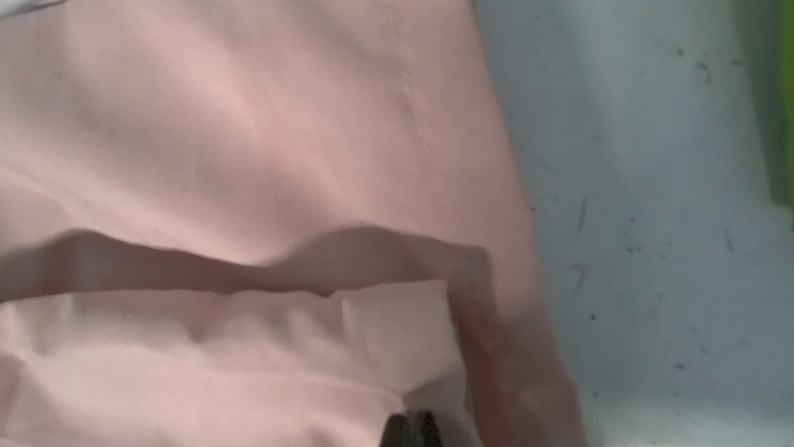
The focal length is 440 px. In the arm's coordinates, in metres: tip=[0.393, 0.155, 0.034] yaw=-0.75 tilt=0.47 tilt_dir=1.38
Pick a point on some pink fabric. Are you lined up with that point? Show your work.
Pink fabric: pixel (228, 124)
Spot straight below the gripper: (419, 385)
Gap right in the picture: about -0.044 m
Gap up in the picture: about 0.063 m
Picture right, in the arm's axes = (cos(yaw), sin(yaw)) = (cos(-0.75), sin(-0.75)) = (0.732, -0.682)
Picture up, in the arm's axes = (-sin(yaw), cos(yaw)) = (0.682, 0.732)
Move = gap right * picture right + gap up * picture up = -0.044 * (0.732, -0.682) + 0.063 * (0.682, 0.732) = (0.011, 0.076) m
Target = tip + move = (0.393, 0.155) + (0.011, 0.076) = (0.404, 0.231) m
Distance to move = sqrt(0.011^2 + 0.076^2) = 0.077 m
Lined up (within 0.02 m)? 0.077 >= 0.02, so no
